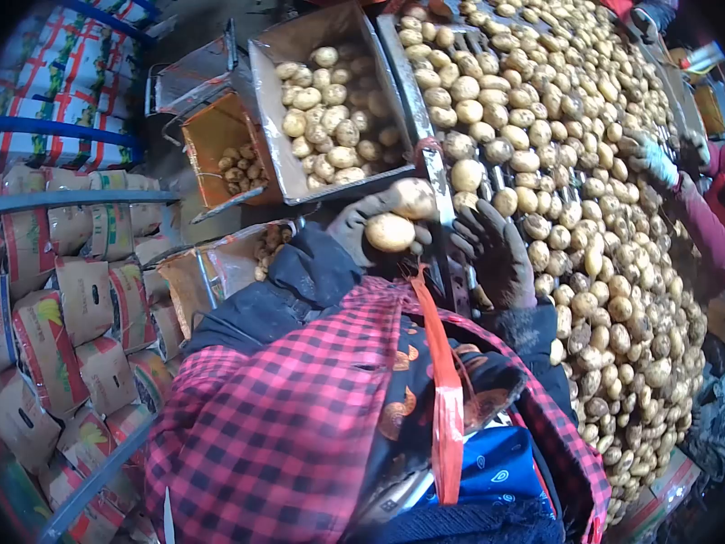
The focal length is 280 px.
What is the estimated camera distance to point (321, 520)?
79 millimetres

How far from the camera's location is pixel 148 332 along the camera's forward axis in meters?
1.027

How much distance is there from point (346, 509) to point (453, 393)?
0.234 feet

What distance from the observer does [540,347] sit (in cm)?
31.5

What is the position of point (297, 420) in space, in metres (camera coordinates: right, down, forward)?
(-0.034, 0.078, 0.129)

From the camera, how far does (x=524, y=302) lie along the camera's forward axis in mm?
321

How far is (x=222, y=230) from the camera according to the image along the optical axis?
53.69 inches

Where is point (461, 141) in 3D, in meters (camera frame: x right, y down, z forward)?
(0.167, -0.222, 0.415)

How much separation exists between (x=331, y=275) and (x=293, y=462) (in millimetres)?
245

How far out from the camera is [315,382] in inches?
6.20

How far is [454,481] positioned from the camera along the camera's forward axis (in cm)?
9.8

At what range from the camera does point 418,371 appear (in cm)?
20.1

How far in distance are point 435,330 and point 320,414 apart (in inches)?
3.11

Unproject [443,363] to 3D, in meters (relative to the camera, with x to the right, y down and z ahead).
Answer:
(0.040, 0.045, 0.128)

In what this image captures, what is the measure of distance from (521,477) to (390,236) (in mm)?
279

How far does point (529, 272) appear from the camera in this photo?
1.017 ft

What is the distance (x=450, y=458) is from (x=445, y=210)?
1.247 feet
